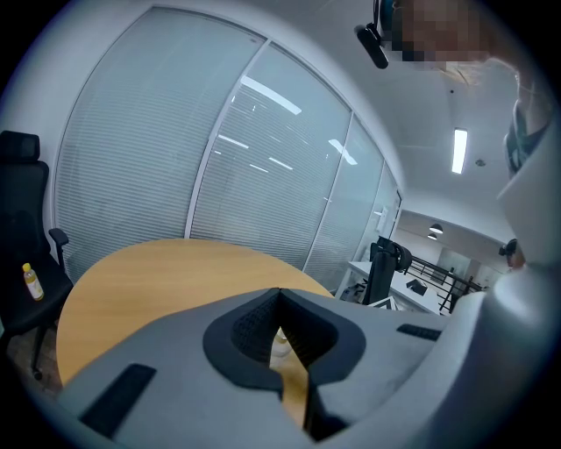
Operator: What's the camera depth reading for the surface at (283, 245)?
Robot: 113.1 cm
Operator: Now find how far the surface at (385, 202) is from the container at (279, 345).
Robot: 267.2 cm
